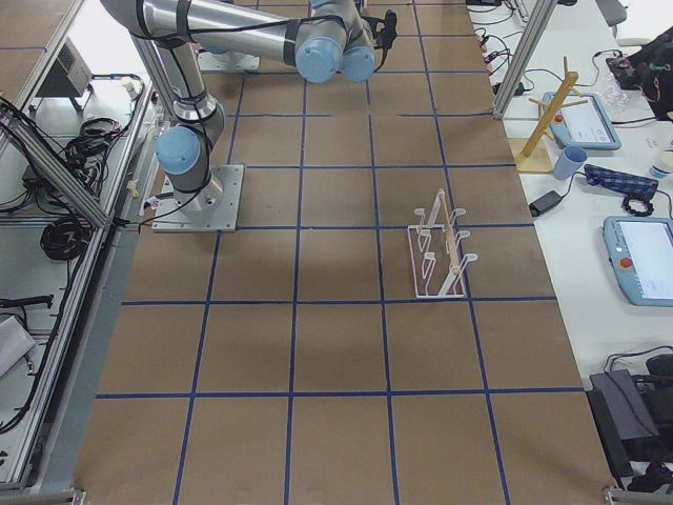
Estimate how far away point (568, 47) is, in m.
1.731
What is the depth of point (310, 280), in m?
1.095
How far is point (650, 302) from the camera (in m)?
1.112
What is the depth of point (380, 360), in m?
0.981
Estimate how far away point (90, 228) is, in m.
1.944
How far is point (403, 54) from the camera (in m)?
1.593
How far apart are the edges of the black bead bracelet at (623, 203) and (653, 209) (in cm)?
9.5
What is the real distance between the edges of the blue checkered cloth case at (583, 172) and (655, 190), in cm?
23.5
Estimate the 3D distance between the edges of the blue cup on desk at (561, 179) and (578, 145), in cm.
12.1
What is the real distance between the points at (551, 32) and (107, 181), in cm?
234.1
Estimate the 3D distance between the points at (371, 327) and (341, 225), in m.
0.330
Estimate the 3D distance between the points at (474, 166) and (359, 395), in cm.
82.6
